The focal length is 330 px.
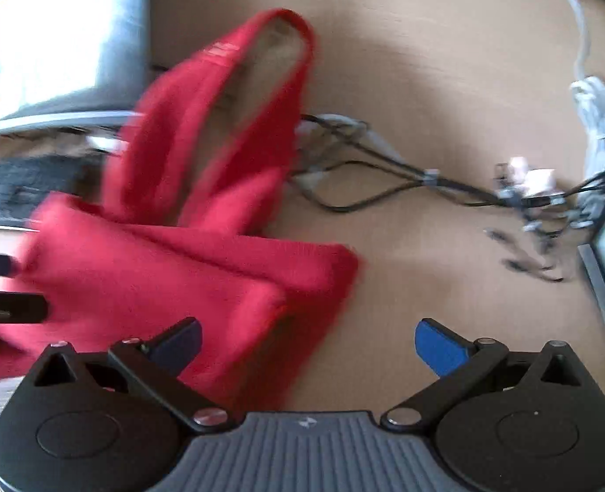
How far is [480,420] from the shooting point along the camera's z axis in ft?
0.160

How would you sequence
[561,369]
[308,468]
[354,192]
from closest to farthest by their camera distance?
1. [308,468]
2. [561,369]
3. [354,192]

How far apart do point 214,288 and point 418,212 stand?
0.207 metres

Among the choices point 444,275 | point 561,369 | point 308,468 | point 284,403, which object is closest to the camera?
point 308,468

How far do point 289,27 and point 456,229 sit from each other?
0.246 meters

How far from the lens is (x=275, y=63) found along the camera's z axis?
283 millimetres

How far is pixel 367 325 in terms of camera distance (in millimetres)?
218

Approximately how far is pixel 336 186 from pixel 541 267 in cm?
22.3

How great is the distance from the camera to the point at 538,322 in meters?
0.206

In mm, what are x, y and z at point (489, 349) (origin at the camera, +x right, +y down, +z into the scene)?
(53, 30, 79)

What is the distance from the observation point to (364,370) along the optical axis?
0.194 metres

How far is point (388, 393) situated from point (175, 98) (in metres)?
0.278

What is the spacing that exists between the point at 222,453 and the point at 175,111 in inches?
10.66

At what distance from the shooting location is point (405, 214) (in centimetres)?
30.3

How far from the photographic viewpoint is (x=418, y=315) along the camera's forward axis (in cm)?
22.2

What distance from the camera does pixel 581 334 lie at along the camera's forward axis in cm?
19.0

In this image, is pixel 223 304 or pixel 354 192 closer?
pixel 223 304

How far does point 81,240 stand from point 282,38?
0.811 ft

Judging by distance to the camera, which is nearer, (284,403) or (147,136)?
(284,403)

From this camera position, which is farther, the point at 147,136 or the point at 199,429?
the point at 147,136

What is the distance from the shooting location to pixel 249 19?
0.262 metres

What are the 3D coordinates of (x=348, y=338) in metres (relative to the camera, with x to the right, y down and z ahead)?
(0.030, 0.062, 0.211)

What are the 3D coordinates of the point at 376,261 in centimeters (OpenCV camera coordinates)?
(5.9, 1.3, 26.0)
